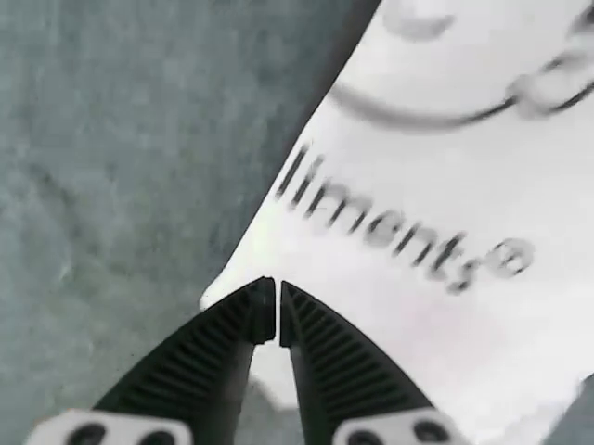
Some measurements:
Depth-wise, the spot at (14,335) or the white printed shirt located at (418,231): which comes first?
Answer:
white printed shirt located at (418,231)
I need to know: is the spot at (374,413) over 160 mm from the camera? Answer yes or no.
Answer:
No.
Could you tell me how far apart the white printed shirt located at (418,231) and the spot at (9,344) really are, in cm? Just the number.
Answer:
22.6
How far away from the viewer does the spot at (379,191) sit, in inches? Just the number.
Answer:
5.8
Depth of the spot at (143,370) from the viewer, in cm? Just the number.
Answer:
8.9
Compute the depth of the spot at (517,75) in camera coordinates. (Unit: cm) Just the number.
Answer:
13.2
